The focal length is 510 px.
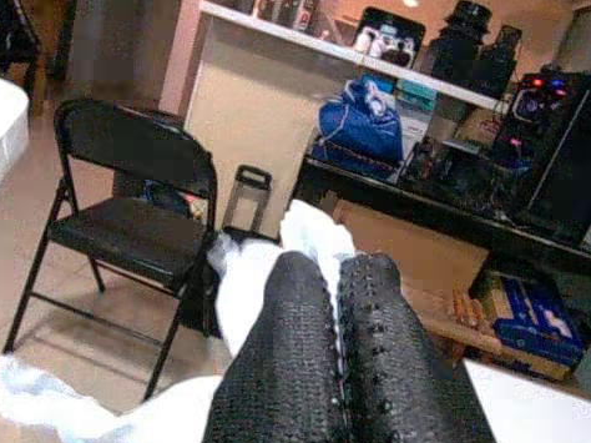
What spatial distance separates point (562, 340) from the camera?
1.31 meters

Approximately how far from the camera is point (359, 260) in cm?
9.7

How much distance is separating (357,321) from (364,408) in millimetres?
16

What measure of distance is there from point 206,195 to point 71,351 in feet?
1.96

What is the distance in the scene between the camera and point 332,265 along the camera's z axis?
9.5 cm

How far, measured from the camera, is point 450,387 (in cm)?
6.3

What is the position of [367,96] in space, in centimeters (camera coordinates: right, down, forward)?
(23.1, -40.3, 164.8)

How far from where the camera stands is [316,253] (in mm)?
99

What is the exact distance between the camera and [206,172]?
1.11 metres

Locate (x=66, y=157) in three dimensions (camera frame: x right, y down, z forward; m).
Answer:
(-0.529, -0.147, 1.173)

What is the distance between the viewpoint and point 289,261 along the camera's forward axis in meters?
0.09

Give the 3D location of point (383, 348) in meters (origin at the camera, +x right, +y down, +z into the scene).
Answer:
(0.012, 0.017, 0.066)

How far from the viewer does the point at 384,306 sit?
75 mm

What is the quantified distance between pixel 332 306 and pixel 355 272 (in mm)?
13

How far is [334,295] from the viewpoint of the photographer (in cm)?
8.5

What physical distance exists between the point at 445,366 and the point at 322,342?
16 mm
